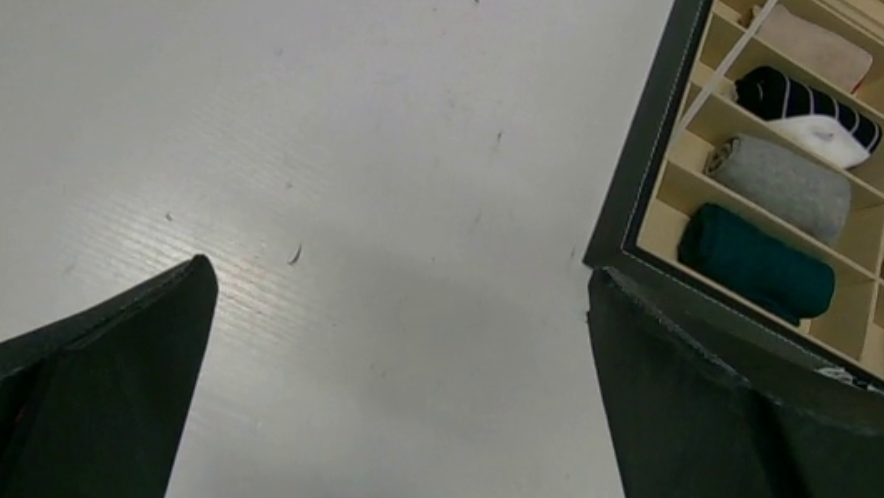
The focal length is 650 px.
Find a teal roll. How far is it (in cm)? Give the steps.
Pixel: (788, 282)
Edge pixels: (686, 226), (829, 305)
Apparent size = √((829 − 686)² + (305 − 226)²) = 163 px
Actual size ≈ 9.5 cm
Distance = focal length × actual size ÷ apparent size = 650 × 9.5 ÷ 163 = 37.9 cm
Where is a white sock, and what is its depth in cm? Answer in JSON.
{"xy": [821, 135], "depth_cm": 41.5}
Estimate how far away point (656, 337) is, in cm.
10.5
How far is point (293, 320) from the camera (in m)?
0.341
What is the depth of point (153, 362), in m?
0.117
